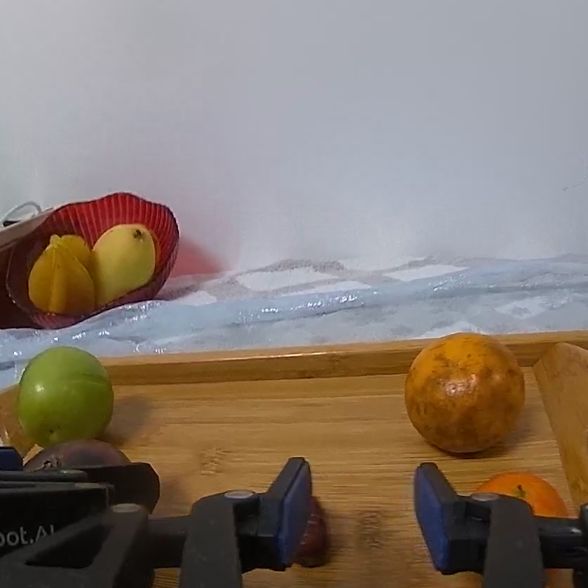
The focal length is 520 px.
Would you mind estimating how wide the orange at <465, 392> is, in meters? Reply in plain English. Width-wise, the orange at <465, 392> comes in at 0.052 m.
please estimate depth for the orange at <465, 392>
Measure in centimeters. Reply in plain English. The distance between the lens and the orange at <465, 392> is 20.9 cm.
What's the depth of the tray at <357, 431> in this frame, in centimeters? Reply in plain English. The camera sees the tray at <357, 431> at a depth of 25.7 cm.
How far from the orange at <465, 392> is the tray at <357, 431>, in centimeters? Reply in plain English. The segment joining the tray at <357, 431> and the orange at <465, 392> has a length of 6.9 cm.
